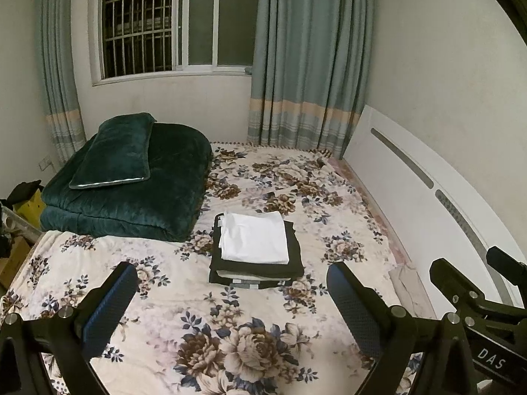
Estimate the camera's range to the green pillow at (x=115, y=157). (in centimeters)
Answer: 102.5 cm
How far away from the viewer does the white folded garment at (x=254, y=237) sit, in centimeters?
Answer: 78.9 cm
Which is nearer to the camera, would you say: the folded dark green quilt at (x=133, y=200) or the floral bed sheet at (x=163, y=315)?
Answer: The floral bed sheet
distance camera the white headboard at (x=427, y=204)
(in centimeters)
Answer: 85.7 cm
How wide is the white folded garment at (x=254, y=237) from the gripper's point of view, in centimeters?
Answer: 23.8 cm
